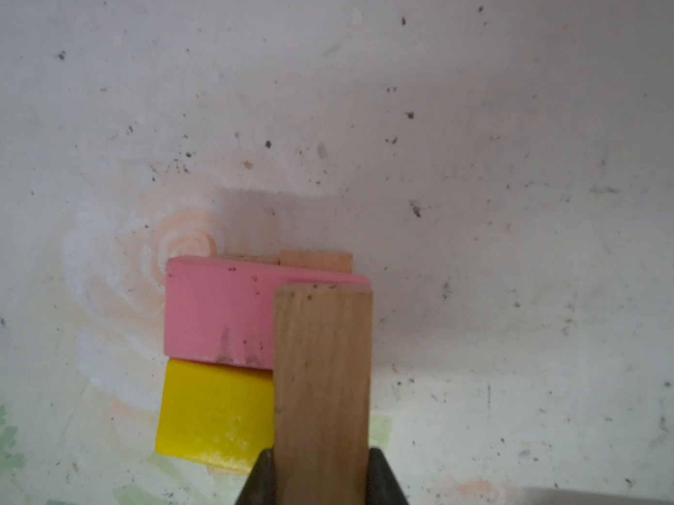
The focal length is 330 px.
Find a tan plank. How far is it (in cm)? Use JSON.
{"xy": [321, 315], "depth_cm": 7.9}
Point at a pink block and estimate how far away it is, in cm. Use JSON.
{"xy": [218, 293], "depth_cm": 9.6}
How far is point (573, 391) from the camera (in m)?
0.127
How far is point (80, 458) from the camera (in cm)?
13.7
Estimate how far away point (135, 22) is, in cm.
11.4
